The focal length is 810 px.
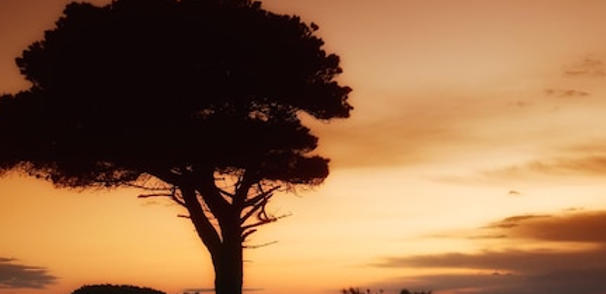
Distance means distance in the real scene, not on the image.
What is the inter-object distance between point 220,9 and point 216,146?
17.2 ft

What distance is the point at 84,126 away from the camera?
1202 inches

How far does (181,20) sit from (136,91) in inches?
123

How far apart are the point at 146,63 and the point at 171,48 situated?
1.07 m

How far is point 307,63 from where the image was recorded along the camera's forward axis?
32.0 metres

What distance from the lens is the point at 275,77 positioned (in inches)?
1210

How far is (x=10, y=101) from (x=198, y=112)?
25.1 ft

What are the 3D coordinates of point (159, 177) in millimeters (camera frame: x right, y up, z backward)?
(-5410, -1134, -30838)

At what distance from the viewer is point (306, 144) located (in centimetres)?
3265

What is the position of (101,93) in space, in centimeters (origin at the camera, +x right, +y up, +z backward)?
(-732, 197, -2987)

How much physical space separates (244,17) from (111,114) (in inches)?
241

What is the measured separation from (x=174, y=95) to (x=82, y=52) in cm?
392

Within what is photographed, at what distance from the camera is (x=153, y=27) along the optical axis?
30006mm

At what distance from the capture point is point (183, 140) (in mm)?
29432

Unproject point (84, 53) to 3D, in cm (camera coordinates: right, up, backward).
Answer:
(-802, 343, -3019)

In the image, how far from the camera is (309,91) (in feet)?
105

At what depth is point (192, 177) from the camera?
30.7 m

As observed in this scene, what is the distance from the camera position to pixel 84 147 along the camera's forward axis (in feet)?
100
